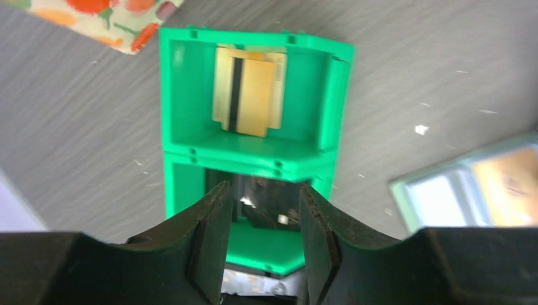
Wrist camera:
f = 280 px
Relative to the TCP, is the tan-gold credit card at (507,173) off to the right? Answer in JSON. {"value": true}
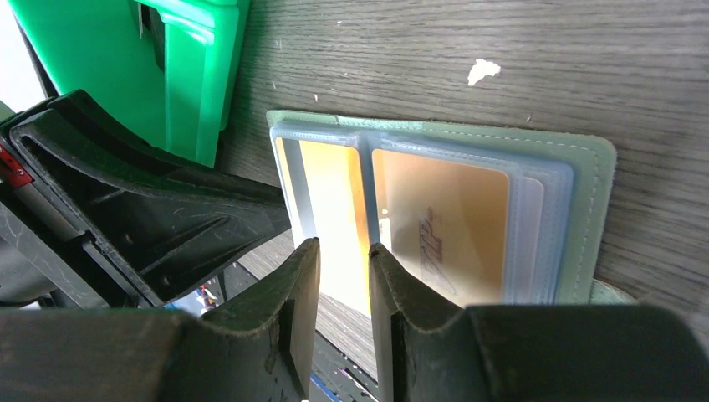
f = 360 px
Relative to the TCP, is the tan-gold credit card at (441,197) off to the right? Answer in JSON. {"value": true}
